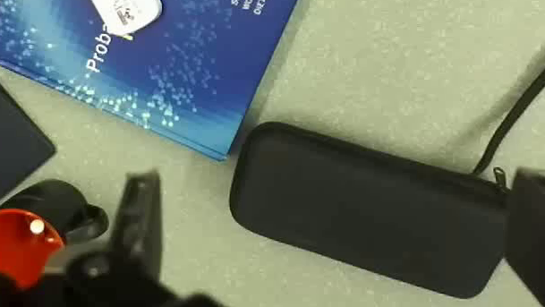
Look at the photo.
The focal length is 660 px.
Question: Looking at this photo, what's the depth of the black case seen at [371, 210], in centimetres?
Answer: Looks like 56.3 centimetres.

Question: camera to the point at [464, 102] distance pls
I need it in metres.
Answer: Roughly 0.575 metres.

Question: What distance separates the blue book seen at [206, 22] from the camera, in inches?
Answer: 20.9 inches or so.

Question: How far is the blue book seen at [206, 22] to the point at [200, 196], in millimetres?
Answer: It comes to 182 millimetres.

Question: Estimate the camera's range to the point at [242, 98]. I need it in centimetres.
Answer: The camera is 55.6 centimetres from the point at [242, 98].

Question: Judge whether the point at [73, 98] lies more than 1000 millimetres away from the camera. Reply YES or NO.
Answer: NO

